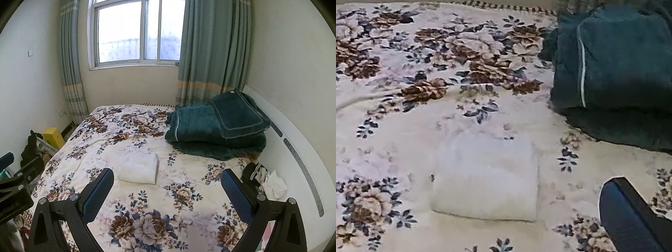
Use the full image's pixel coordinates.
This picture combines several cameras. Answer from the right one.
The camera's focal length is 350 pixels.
Grasp planning: width of the white folded garment near 487,176, in millimeters? Answer: 235 millimetres.
How far away from the viewer does the flower-print bed near 394,100 sit, in millimeters? Answer: 996 millimetres.
